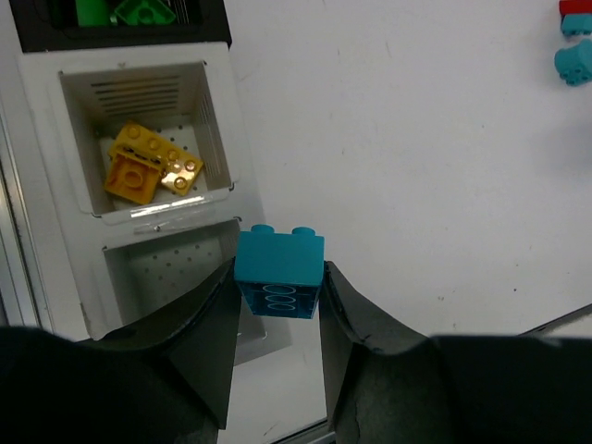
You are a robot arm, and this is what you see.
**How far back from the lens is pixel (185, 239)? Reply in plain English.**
Maybe 12.4 in.

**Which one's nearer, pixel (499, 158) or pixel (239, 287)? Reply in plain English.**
Pretty sure it's pixel (239, 287).

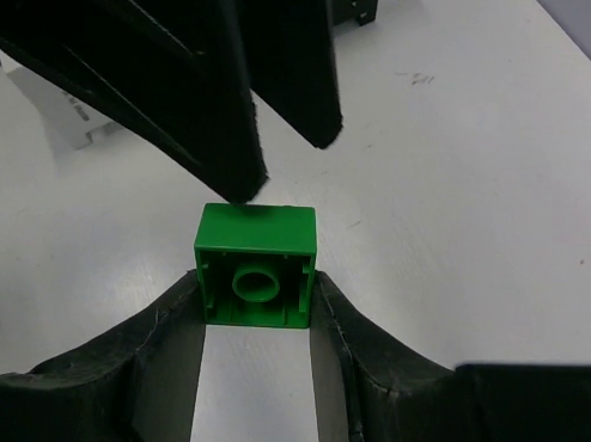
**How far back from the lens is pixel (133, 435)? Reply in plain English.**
Maybe 2.8 in.

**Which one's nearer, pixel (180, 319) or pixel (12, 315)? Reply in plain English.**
Pretty sure it's pixel (180, 319).

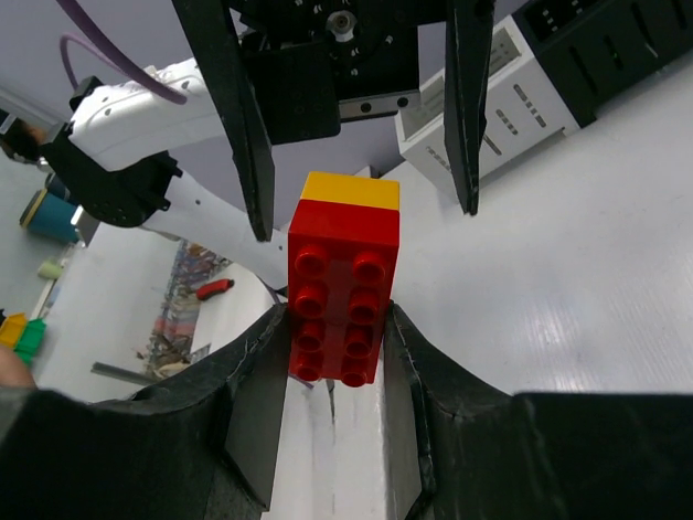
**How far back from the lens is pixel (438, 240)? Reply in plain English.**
Maybe 24.8 in.

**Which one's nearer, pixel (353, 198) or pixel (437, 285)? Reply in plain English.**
Pretty sure it's pixel (353, 198).

